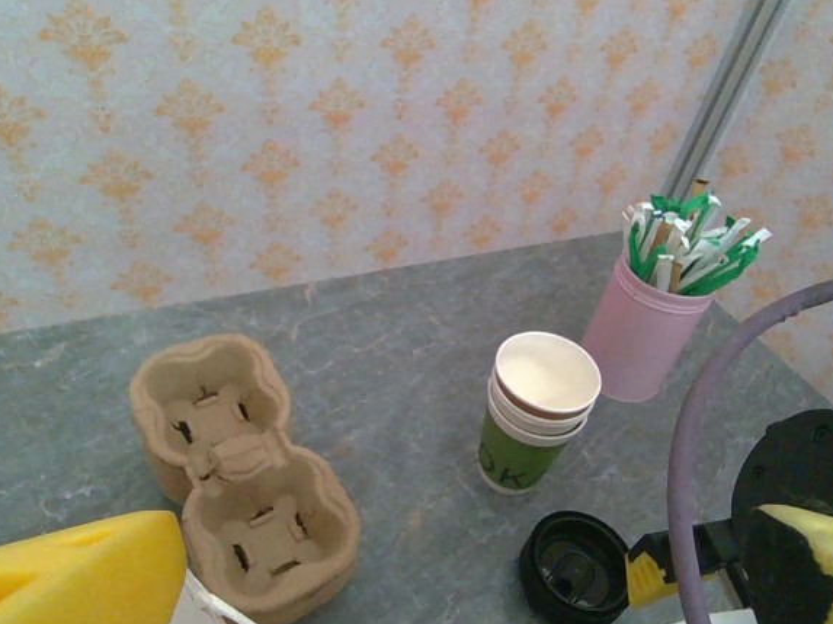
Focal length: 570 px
range to the stacked cups at (540, 419): 44 cm.
claw tip to the carrier at (242, 485) distance: 36 cm.
the stacked cups at (540, 419) left or right of hand: Right.
